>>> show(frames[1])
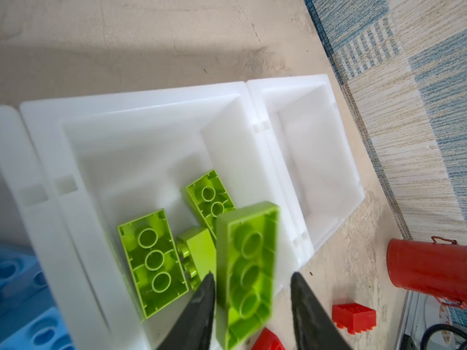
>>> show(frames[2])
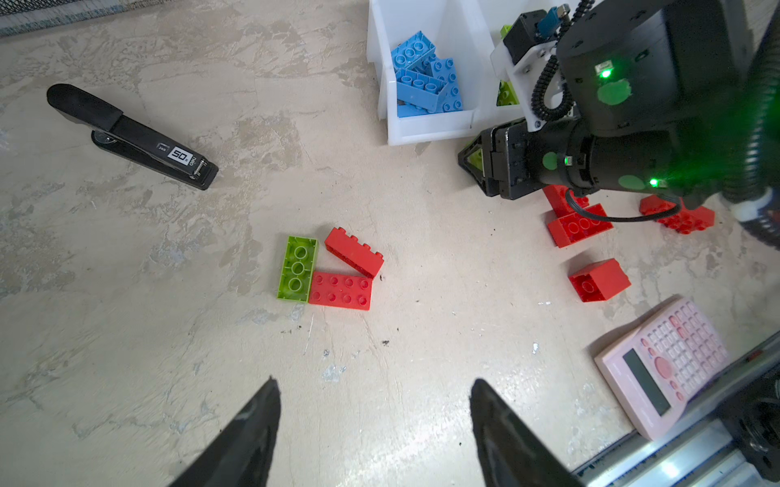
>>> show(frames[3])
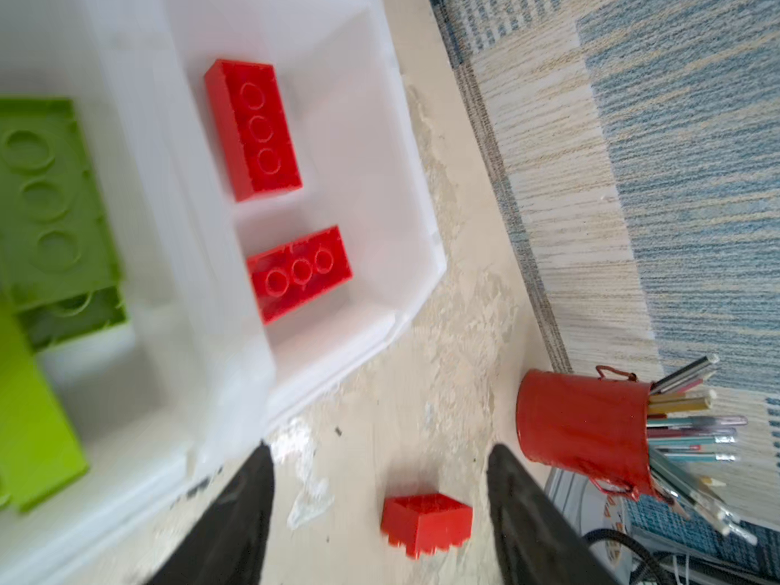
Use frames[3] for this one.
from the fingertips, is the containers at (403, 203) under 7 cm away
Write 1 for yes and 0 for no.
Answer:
0
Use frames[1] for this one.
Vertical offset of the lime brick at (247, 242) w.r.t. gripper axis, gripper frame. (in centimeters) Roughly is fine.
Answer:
The gripper's vertical error to the lime brick at (247, 242), expressed in its own frame, is 2 cm up.
